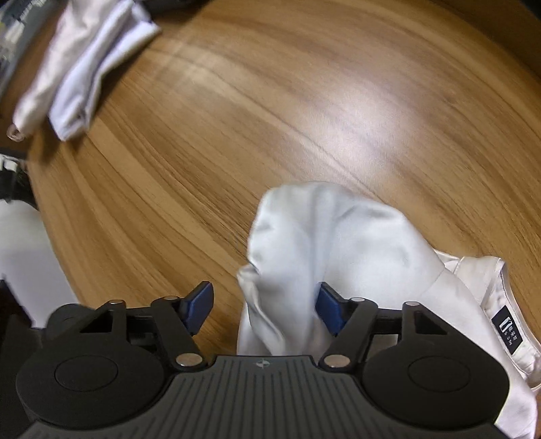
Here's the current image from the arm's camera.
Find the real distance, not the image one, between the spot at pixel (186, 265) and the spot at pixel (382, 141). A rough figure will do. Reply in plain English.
Looks like 19cm.
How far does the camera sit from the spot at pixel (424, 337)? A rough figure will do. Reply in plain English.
About 6cm from the camera.
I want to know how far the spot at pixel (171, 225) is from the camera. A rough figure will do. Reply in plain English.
I'd estimate 22cm.
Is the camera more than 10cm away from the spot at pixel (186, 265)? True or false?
true
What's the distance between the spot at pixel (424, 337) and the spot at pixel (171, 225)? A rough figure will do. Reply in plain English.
That's roughly 22cm.
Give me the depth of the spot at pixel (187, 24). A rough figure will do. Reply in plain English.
I'd estimate 25cm.
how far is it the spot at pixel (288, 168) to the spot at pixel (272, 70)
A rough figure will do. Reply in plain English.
roughly 10cm
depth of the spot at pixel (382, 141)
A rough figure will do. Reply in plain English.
Around 17cm.
